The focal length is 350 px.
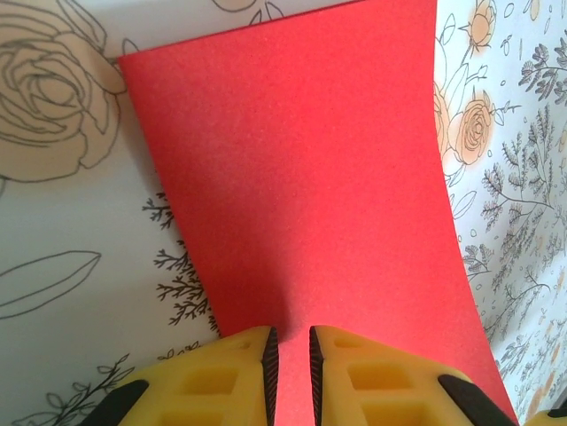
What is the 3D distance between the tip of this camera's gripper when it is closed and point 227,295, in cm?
2.5

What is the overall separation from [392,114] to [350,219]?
0.034 meters

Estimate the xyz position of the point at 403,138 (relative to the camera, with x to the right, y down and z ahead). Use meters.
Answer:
(0.038, -0.024, 0.110)

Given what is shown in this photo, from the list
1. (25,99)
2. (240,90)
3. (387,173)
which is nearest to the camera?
(25,99)

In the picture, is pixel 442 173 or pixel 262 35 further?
pixel 442 173

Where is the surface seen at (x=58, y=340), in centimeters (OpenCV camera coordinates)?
(-4.2, 2.3, 6.2)

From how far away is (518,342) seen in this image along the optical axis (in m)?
0.252

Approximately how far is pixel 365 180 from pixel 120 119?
0.225ft

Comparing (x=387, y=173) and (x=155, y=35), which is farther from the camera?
(x=387, y=173)

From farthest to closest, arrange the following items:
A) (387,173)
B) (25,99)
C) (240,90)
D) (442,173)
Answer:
(442,173) → (387,173) → (240,90) → (25,99)

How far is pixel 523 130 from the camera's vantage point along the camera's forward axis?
0.564ft

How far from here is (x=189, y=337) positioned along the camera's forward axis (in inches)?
3.11

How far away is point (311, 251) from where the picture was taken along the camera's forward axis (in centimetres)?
9.6

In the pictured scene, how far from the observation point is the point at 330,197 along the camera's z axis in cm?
9.6

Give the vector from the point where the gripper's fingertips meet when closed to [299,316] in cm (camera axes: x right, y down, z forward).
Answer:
(0.2, -0.5, 0.4)

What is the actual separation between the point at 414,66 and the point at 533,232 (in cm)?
17.2

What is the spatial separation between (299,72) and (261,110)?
0.046 ft

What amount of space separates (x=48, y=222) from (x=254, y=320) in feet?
0.170

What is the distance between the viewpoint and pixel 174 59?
6.3 centimetres

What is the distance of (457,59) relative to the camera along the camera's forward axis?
0.122m

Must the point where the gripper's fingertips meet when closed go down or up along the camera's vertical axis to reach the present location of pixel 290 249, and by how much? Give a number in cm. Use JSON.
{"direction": "up", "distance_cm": 2.5}

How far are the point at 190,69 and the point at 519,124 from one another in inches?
6.62

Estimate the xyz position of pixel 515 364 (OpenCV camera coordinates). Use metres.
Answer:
(0.173, 0.114, 0.259)

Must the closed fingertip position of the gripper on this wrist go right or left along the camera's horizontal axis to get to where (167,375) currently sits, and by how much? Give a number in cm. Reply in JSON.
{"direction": "left", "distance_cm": 2.5}

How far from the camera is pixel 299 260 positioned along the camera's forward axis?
0.307 ft

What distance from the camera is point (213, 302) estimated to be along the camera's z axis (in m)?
0.080

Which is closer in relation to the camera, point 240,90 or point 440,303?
point 240,90
